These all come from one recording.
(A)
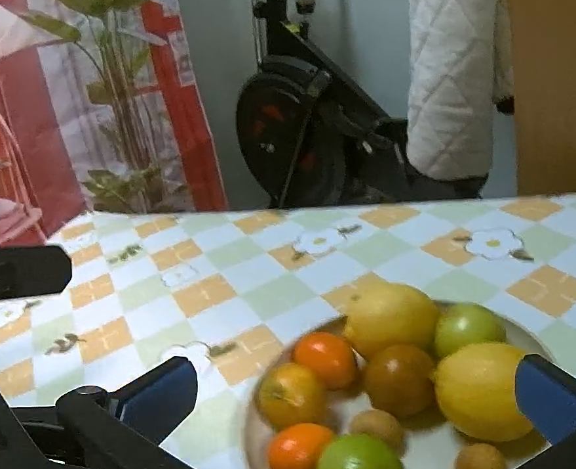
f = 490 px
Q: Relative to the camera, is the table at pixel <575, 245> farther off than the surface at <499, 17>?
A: No
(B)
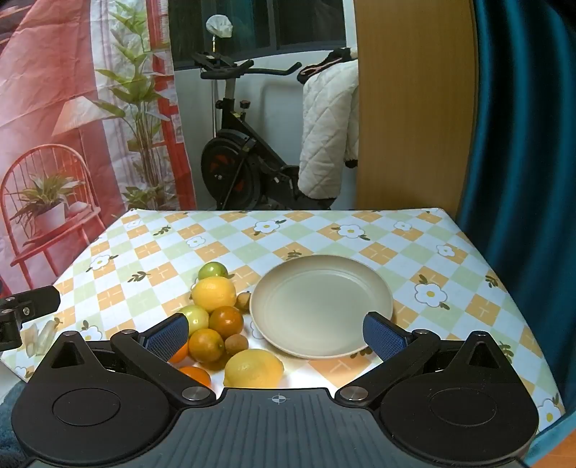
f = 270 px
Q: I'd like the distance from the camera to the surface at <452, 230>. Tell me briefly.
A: Depth: 51.8 centimeters.
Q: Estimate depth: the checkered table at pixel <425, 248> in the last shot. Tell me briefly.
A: Close to 47.0 centimeters.
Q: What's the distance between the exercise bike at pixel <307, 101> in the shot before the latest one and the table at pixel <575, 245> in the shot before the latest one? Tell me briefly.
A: The distance is about 101.1 centimeters.
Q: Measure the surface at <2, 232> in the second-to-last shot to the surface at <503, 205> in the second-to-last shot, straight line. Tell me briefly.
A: Roughly 102.4 centimeters.
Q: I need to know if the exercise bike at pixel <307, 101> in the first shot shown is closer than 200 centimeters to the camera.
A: Yes
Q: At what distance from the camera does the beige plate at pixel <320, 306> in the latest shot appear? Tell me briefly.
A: 37.7 centimeters or so.
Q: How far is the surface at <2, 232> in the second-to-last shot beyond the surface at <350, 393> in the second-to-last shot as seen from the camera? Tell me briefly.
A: 67.6 centimeters.
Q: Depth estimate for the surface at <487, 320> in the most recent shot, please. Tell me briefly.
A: Close to 30.5 centimeters.
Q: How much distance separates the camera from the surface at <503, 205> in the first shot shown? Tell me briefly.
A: It's roughly 49.6 centimeters from the lens.
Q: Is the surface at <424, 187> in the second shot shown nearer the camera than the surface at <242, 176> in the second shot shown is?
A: Yes
